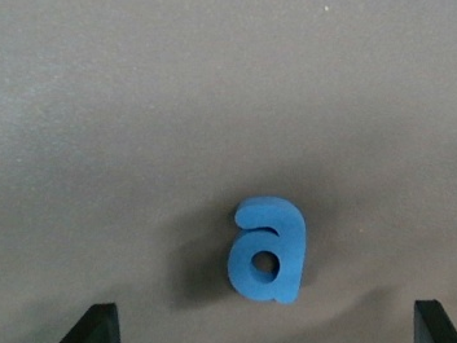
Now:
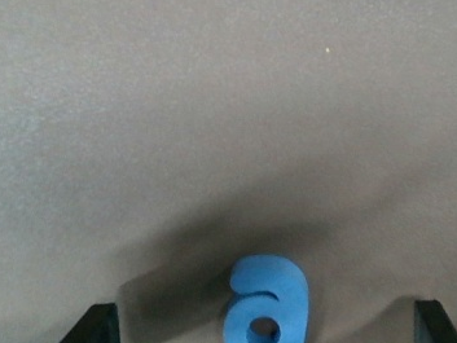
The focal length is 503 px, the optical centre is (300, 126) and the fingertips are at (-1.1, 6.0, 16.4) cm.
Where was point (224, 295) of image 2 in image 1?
[230, 230]
